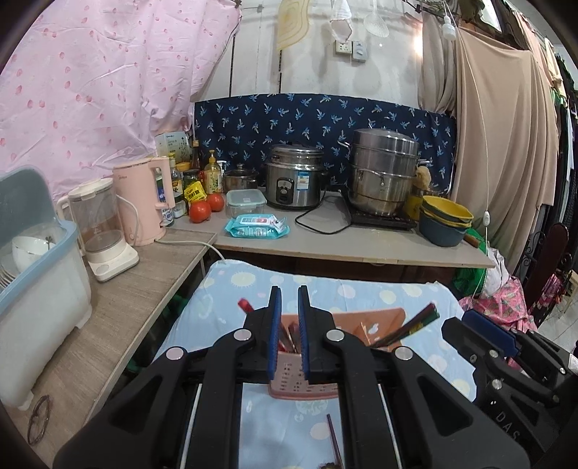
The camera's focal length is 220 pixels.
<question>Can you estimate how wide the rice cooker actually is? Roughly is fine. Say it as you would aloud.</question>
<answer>Twenty-four centimetres</answer>
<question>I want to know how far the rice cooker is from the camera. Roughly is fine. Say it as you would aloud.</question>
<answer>Eighty-five centimetres</answer>
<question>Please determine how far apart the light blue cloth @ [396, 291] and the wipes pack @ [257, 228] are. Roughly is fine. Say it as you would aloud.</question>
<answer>Forty-five centimetres</answer>
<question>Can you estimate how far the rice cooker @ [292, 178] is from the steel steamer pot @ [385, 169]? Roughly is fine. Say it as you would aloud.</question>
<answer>Thirty-six centimetres</answer>
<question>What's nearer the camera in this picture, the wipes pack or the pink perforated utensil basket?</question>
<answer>The pink perforated utensil basket</answer>
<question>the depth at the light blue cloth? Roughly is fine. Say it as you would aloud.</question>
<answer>Fifty-two centimetres</answer>
